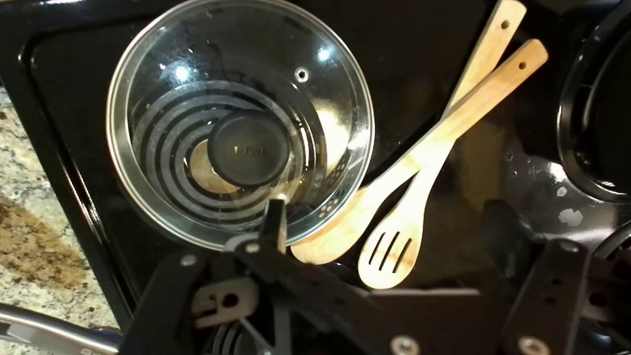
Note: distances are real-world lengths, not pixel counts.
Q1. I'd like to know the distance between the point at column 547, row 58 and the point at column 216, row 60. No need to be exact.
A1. Approx. 29cm.

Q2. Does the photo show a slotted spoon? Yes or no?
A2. Yes.

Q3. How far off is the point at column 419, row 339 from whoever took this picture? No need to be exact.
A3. Approx. 7cm.

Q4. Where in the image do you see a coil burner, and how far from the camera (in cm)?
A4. column 170, row 187, 32cm

